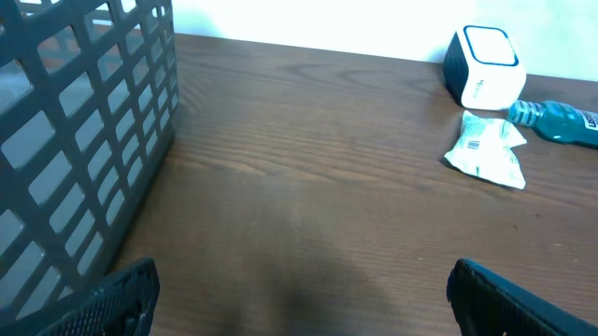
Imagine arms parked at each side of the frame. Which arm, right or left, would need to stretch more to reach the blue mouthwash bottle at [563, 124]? Left
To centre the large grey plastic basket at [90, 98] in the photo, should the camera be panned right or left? Left
